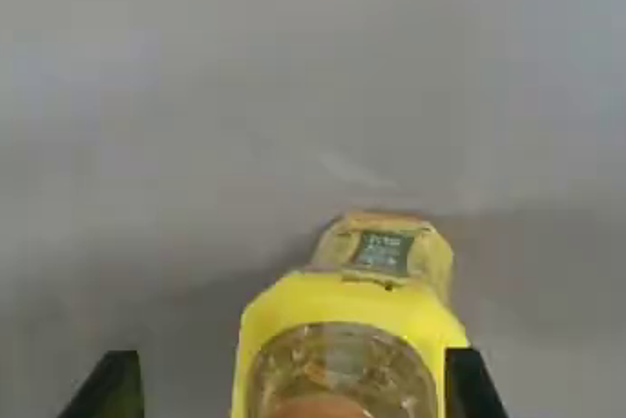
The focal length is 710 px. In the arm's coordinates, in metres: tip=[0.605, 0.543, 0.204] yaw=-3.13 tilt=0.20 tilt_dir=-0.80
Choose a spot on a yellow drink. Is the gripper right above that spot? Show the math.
Yellow drink: pixel (344, 380)
Going straight down, the gripper lands at: (301, 360)
Error right in the image ≈ 0.010 m
Error up in the image ≈ -0.003 m
Image right, in the arm's axes = (cos(yaw), sin(yaw)) = (cos(-3.13), sin(-3.13)) = (-1.000, -0.012)
Image up, in the arm's axes = (-sin(yaw), cos(yaw)) = (0.012, -1.000)
Move = error right × image right + error up × image up = 0.010 × (-1.000, -0.012) + (-0.003) × (0.012, -1.000) = (-0.010, 0.003) m
Target = tip + move = (0.605, 0.543) + (-0.010, 0.003) = (0.595, 0.546) m
Distance to move = √((-0.010)² + 0.003²) = 0.010 m
Lined up (within 0.02 m)? 0.010 < 0.02, so yes
